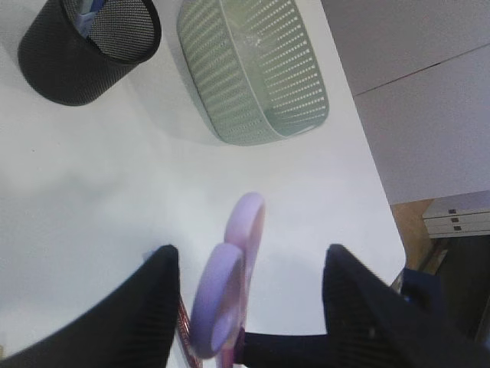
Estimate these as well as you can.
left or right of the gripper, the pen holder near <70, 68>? left
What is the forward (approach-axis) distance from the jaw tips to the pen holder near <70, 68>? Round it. about 8 in
